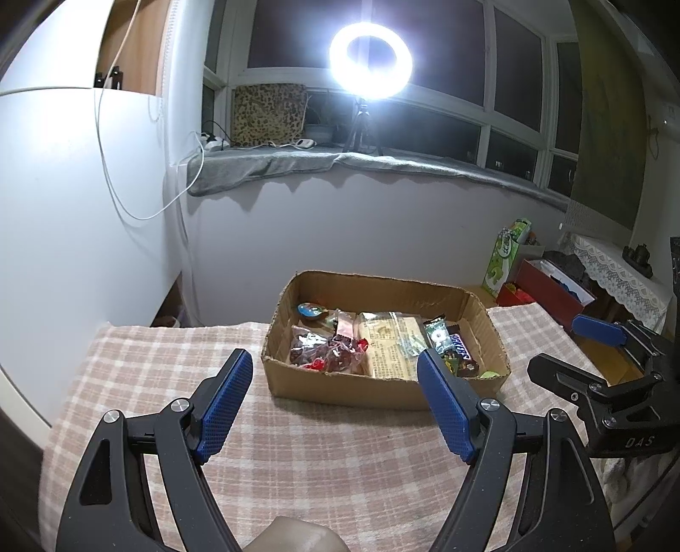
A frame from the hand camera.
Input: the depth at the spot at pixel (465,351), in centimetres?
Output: The distance from the camera to the spot at pixel (465,351) is 29.3 centimetres.
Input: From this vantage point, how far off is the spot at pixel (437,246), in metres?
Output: The depth of the spot at pixel (437,246) is 0.829 metres.
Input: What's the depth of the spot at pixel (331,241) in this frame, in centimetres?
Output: Measured from the camera, the spot at pixel (331,241) is 75.7 centimetres away.
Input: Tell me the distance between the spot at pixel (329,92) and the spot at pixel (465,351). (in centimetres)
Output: Measured in 3D, the distance from the spot at pixel (329,92) to the spot at pixel (465,351) is 134.7 centimetres.
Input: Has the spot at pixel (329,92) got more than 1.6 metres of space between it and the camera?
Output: no
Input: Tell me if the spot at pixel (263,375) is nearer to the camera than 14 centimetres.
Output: no
